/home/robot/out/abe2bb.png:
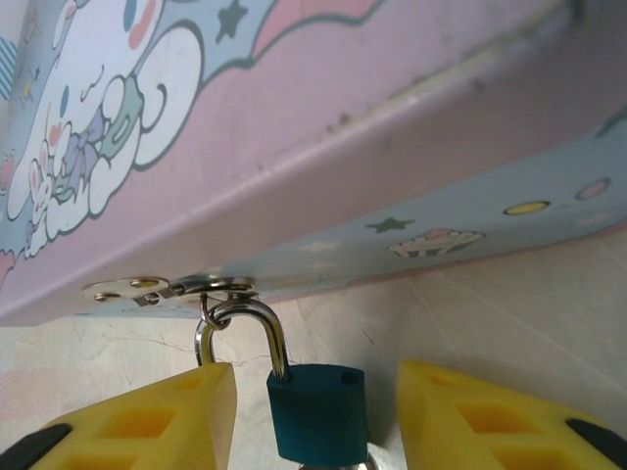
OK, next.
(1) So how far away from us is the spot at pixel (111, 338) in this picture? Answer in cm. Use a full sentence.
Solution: From the lens, the spot at pixel (111, 338) is about 22.9 cm away.
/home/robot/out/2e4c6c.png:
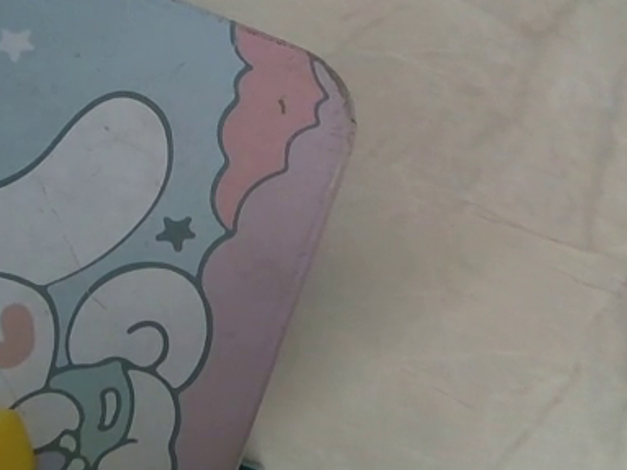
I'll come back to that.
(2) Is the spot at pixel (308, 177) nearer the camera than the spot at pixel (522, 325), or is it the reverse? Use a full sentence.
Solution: Of the spot at pixel (522, 325) and the spot at pixel (308, 177), the one nearer the lens is the spot at pixel (308, 177).
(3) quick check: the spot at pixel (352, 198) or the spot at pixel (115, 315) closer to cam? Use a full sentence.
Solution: Comparing the spot at pixel (352, 198) with the spot at pixel (115, 315), the nearer to the camera is the spot at pixel (115, 315).
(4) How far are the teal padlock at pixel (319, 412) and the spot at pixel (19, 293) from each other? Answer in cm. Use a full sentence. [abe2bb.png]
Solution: distance from the teal padlock at pixel (319, 412) to the spot at pixel (19, 293) is roughly 7.5 cm
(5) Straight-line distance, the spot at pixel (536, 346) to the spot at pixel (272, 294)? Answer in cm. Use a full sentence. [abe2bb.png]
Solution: Measured in 3D, the distance from the spot at pixel (536, 346) to the spot at pixel (272, 294) is 7.1 cm.
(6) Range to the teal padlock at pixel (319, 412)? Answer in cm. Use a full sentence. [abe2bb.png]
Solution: The distance from the camera to the teal padlock at pixel (319, 412) is 9.3 cm.
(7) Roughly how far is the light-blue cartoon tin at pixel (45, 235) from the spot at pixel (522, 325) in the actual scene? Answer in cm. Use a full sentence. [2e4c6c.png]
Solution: A straight line from the light-blue cartoon tin at pixel (45, 235) to the spot at pixel (522, 325) would be 13.6 cm long.
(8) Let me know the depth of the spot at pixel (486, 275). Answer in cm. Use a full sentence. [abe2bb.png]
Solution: The z-distance from the camera to the spot at pixel (486, 275) is 9.2 cm.
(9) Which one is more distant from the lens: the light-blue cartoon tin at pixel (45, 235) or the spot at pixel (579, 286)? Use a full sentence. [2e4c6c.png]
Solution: As for the light-blue cartoon tin at pixel (45, 235) and the spot at pixel (579, 286), the farther away is the spot at pixel (579, 286).
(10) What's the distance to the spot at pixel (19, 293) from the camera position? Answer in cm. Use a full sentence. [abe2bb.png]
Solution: The distance between the lens and the spot at pixel (19, 293) is 8.8 cm.
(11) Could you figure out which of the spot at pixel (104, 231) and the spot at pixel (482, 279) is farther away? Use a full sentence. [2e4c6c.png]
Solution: Between the spot at pixel (104, 231) and the spot at pixel (482, 279), the more distant from the lens is the spot at pixel (482, 279).
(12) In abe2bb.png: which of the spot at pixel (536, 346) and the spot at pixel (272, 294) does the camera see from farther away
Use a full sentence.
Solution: Seen from the camera, of the spot at pixel (536, 346) and the spot at pixel (272, 294) the further one is the spot at pixel (272, 294).
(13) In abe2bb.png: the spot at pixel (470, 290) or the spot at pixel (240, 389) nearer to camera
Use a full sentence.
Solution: In the comparison between the spot at pixel (470, 290) and the spot at pixel (240, 389), the closer to the camera is the spot at pixel (470, 290).
